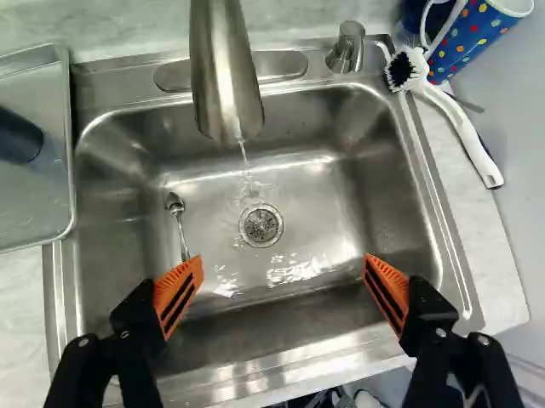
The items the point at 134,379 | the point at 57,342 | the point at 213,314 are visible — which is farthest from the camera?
the point at 213,314

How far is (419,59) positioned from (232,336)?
21.68 inches

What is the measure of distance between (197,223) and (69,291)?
0.867ft

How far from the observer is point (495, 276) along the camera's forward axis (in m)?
0.33

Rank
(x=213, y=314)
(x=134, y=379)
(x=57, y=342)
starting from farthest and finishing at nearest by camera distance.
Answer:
(x=213, y=314) > (x=57, y=342) > (x=134, y=379)

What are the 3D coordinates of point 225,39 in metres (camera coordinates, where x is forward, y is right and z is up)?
(0.127, -0.035, 0.109)

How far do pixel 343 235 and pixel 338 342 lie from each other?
0.28m

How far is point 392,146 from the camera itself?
380 millimetres

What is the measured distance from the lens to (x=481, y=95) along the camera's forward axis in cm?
37.5

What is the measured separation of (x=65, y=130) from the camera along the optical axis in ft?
0.95

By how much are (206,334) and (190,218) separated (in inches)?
10.68

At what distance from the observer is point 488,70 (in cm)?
35.8

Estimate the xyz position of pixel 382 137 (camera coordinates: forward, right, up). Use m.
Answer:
(0.398, 0.199, 0.147)

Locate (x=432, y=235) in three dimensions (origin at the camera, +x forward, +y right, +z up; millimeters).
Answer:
(334, 249, -38)

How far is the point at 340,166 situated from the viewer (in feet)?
1.78

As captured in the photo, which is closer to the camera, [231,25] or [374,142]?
[231,25]

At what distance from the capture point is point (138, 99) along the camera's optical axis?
1.095 ft

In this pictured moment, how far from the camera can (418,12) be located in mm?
338

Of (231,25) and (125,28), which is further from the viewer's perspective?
(125,28)

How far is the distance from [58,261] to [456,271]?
0.60 metres

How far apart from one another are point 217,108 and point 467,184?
1.398 ft

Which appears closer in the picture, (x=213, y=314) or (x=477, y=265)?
(x=477, y=265)

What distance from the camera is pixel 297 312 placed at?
1.251 feet
